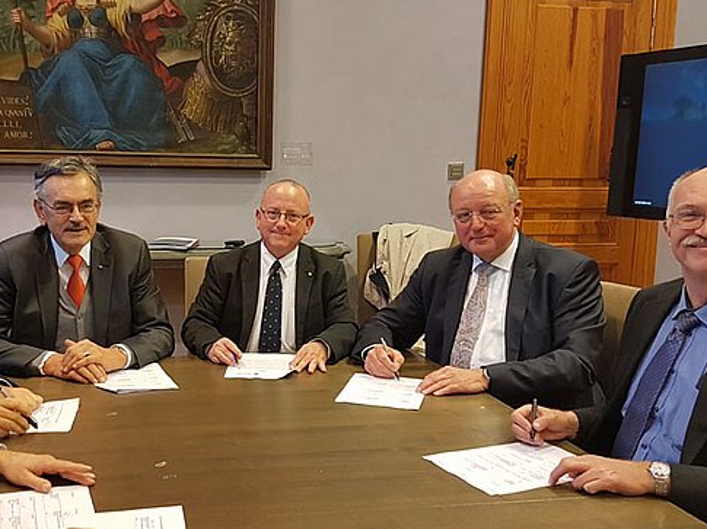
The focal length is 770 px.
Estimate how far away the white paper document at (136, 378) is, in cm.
212.5
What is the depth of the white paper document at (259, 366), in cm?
226.8
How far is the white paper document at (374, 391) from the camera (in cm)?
202.3
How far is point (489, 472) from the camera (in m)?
1.51
